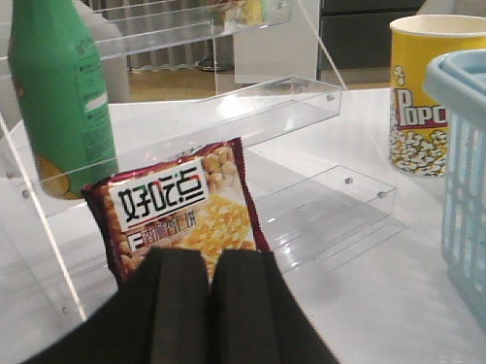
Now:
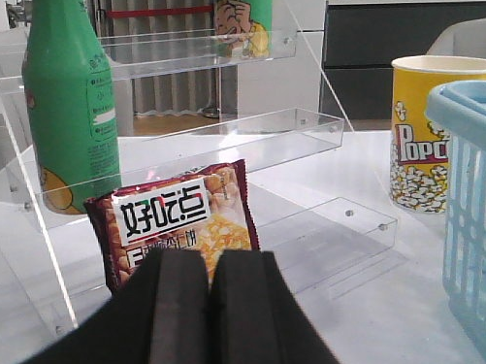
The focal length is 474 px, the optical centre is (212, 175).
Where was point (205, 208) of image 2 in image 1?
[203, 189]
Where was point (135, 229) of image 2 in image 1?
[134, 214]
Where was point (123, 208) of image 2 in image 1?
[121, 194]
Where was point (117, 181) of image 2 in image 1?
[114, 164]
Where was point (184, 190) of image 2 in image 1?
[181, 173]
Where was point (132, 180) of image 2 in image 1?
[129, 162]
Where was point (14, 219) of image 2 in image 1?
[14, 197]
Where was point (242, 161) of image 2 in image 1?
[238, 139]
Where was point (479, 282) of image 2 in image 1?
[477, 252]
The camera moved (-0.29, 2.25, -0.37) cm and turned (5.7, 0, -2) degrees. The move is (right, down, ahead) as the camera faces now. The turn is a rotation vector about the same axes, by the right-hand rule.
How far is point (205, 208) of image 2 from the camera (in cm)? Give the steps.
Match in image 1: (203, 189)
Lens distortion: small
Without the rotation = (203, 189) rotated by (-5.7, 0, 2) degrees = (202, 236)
Disparity in y = 236 - 208 = 28 px
Pixels from centre = 236 - 175 = 61 px
Depth = (focal length * move down - pixels from centre * move ahead) / disparity = (474 * 2.25 - 61 * (-0.37)) / 28 = (1066.5 - (-22.57)) / 28 = 1089.07 / 28 = 38.9 cm
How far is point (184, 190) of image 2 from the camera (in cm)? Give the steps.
Match in image 1: (181, 173)
Lens distortion: small
Without the rotation = (181, 173) rotated by (-5.7, 0, 2) degrees = (180, 219)
Disparity in y = 219 - 190 = 29 px
Pixels from centre = 219 - 175 = 44 px
Depth = (focal length * move down - pixels from centre * move ahead) / disparity = (474 * 2.25 - 44 * (-0.37)) / 29 = (1066.5 - (-16.28)) / 29 = 1082.78 / 29 = 37.3 cm
